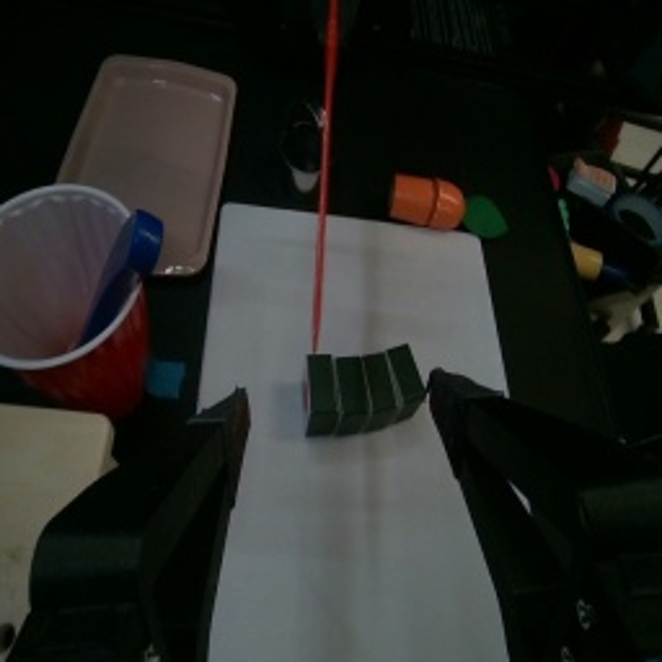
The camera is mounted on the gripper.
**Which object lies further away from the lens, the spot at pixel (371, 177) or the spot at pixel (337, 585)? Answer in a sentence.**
The farther one is the spot at pixel (371, 177).

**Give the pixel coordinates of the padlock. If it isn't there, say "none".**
none

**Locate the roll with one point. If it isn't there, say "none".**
(360, 391)

